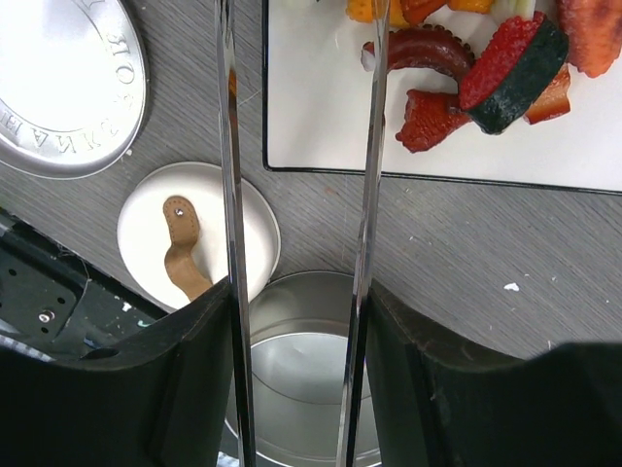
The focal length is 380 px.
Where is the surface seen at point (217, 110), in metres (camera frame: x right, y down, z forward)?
(-0.053, -0.077, 0.229)

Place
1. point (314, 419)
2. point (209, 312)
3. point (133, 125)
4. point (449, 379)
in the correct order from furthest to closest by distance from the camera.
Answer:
point (314, 419) → point (133, 125) → point (209, 312) → point (449, 379)

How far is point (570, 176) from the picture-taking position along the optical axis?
21.1cm

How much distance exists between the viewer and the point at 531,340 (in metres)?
0.29

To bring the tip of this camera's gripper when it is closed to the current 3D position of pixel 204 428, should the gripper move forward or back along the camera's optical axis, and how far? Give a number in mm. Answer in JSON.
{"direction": "back", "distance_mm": 57}

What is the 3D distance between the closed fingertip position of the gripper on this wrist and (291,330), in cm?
8.2

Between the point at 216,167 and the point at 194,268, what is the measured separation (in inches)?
2.54

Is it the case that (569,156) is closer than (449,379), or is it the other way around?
(449,379)

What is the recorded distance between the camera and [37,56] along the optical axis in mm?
223

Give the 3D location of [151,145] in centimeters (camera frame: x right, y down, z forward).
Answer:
(-9.9, -5.9, 24.2)

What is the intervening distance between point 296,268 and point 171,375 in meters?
0.21

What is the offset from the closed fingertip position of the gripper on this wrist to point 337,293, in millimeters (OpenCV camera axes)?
(23, 19, 105)

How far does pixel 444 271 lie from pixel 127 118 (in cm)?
23.2

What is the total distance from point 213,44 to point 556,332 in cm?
30.7

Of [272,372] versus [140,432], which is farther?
[272,372]

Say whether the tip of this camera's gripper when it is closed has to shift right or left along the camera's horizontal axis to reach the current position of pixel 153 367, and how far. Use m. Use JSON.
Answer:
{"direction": "left", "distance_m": 0.023}

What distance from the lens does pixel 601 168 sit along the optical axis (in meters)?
0.21

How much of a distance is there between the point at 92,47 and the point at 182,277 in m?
0.14

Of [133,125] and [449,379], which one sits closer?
[449,379]

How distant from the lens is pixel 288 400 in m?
0.33

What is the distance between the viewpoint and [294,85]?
20.2cm

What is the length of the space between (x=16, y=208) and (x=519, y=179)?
336 millimetres

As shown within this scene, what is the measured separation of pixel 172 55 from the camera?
217 mm

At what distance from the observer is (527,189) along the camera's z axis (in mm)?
235

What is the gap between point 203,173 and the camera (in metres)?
0.23

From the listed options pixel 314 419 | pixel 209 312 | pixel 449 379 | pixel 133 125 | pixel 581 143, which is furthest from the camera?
pixel 314 419

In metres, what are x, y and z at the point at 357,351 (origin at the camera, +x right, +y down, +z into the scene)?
(0.018, 0.039, 0.131)
